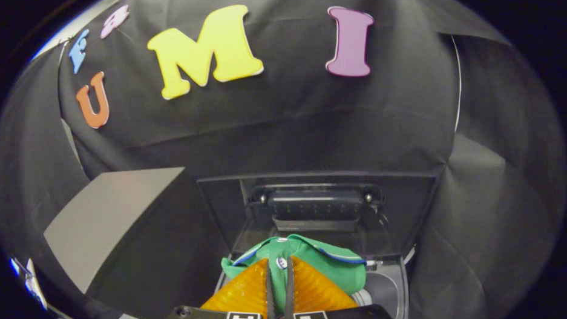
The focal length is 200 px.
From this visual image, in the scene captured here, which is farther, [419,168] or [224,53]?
[419,168]

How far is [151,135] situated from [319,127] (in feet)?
2.126

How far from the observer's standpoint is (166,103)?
0.576 meters

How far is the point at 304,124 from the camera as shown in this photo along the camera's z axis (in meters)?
0.630

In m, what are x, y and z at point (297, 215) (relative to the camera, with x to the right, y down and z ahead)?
(0.020, 0.091, 0.270)

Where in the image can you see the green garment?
[334,262]

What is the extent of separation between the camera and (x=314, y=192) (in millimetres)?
251

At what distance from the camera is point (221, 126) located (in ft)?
2.092

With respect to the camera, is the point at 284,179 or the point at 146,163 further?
the point at 146,163

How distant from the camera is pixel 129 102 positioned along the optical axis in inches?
22.09

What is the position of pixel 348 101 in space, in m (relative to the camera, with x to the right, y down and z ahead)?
(0.204, -0.218, 0.575)

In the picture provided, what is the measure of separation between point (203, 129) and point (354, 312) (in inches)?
27.43

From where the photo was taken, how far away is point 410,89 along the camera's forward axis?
0.471 m

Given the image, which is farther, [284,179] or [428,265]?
[428,265]

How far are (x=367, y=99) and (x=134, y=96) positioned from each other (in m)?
0.845

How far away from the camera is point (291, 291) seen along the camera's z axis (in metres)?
0.082

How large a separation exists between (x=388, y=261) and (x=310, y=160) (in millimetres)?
486

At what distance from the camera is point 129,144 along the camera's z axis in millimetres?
672

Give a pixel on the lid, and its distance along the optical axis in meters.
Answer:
[313, 204], 0.253 meters
